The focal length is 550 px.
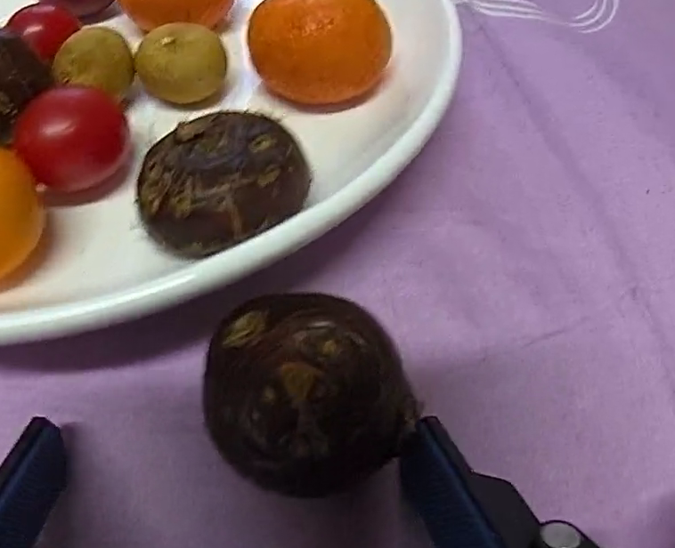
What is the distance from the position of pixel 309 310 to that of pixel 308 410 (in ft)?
0.07

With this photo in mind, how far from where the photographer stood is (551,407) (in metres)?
0.13

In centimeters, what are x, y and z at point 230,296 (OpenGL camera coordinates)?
(-2.7, -0.6, -13.4)

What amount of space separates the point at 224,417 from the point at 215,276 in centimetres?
2.8

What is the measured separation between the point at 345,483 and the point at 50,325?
2.49 inches

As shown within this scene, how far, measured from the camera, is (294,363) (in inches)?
4.11

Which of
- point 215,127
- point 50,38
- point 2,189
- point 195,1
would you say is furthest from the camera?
point 195,1

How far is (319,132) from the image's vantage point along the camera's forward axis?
157mm

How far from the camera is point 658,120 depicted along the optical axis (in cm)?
18.9

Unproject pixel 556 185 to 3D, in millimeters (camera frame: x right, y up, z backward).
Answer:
(72, 28, -166)

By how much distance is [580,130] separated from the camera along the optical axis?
17.9 centimetres

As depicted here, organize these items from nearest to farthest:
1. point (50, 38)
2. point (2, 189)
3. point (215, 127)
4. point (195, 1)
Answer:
1. point (2, 189)
2. point (215, 127)
3. point (50, 38)
4. point (195, 1)

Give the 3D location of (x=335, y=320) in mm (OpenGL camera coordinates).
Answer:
(0, -9, -111)

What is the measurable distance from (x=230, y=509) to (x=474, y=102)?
0.494 ft

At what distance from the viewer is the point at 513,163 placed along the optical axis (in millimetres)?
170

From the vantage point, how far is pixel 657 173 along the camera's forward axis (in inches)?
6.81

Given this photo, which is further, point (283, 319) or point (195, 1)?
point (195, 1)

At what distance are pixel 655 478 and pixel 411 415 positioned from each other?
74 millimetres

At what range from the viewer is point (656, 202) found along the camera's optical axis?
16.6cm

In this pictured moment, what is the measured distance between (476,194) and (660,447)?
0.09 m

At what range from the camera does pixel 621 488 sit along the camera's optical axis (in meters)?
0.12

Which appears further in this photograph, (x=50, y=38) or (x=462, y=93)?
(x=462, y=93)
